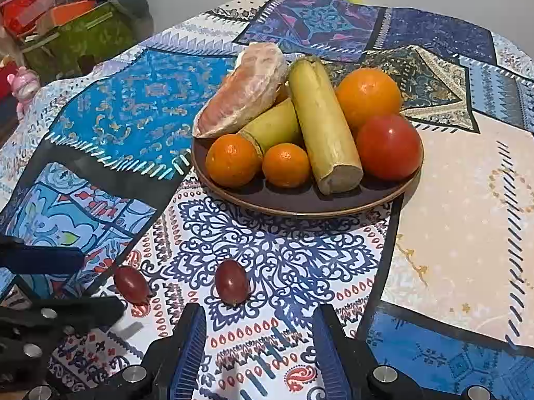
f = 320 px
Turn the picture a quarter turn counterclockwise: would the orange near <284, 162> be above or below the tomato near <389, 145>?
=> below
Making a two-panel strip of the tomato near <389, 145> and the orange near <284, 162> arranged as they are in the photo, which panel goes on the left, the orange near <284, 162> or the tomato near <389, 145>?
=> the orange
